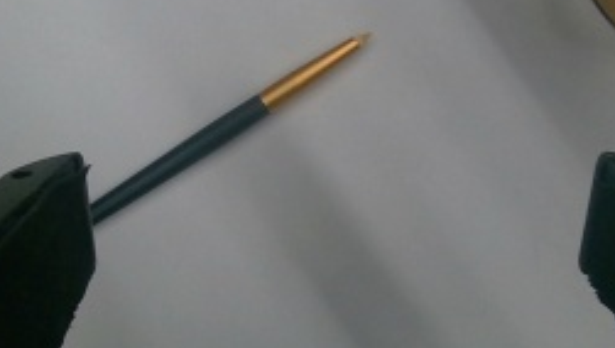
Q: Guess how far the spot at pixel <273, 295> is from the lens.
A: 0.173 m
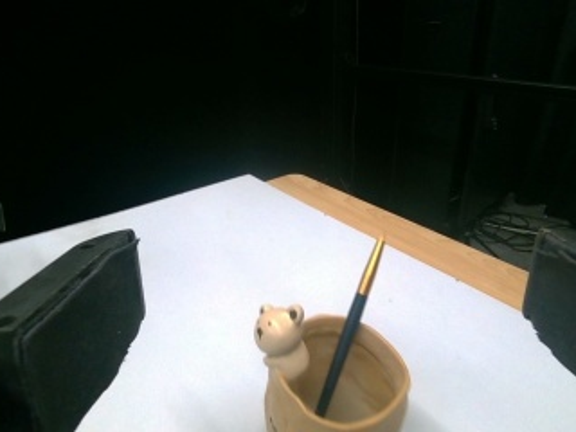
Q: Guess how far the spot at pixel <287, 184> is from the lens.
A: 0.678 m
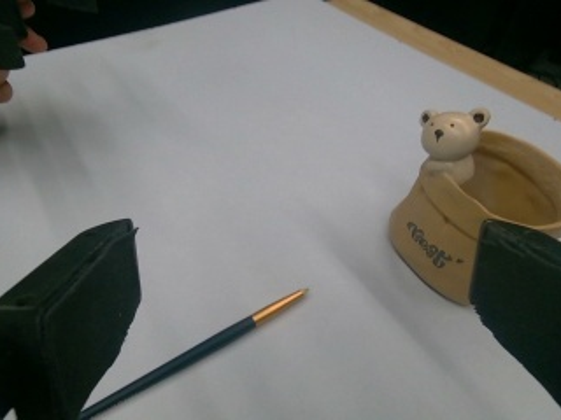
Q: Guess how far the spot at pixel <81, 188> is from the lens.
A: 0.292 m
